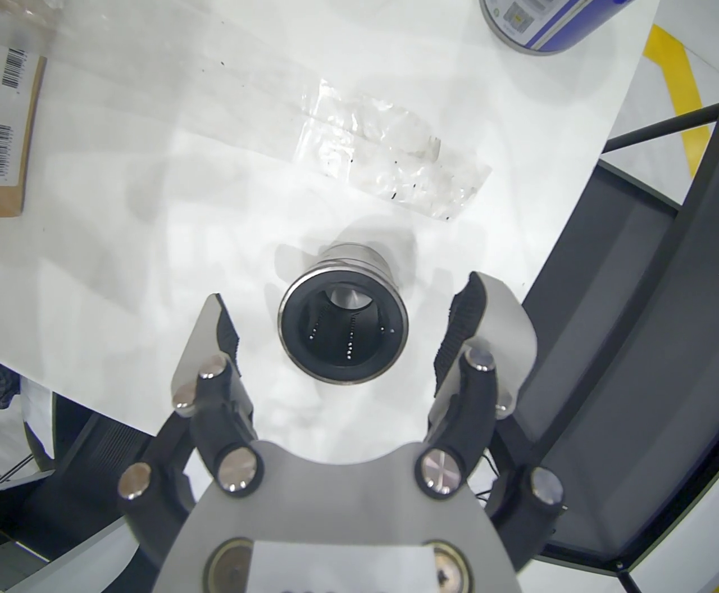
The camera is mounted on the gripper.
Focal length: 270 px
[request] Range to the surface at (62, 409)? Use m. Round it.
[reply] about 0.53 m
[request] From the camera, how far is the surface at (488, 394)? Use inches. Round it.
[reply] about 3 in
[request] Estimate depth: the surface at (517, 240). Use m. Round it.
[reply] about 0.15 m
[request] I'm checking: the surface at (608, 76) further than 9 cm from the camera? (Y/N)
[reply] Y
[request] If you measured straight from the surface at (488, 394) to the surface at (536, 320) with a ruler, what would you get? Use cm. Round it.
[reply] about 75 cm
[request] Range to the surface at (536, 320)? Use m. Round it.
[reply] about 0.67 m
